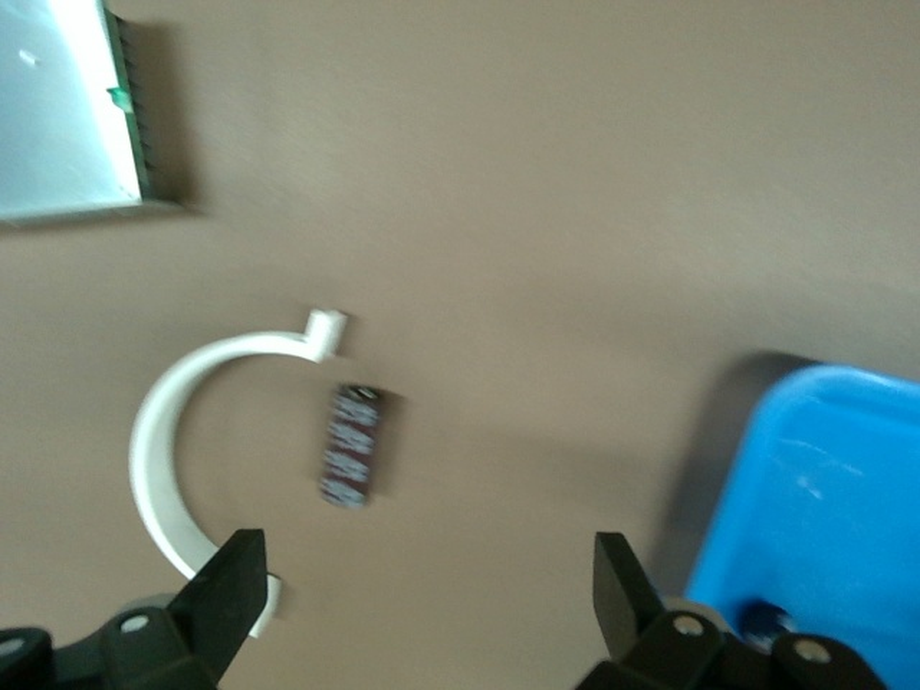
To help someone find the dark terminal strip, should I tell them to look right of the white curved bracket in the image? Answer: yes
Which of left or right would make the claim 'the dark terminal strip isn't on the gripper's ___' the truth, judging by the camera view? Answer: right
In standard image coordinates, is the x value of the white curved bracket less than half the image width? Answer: yes
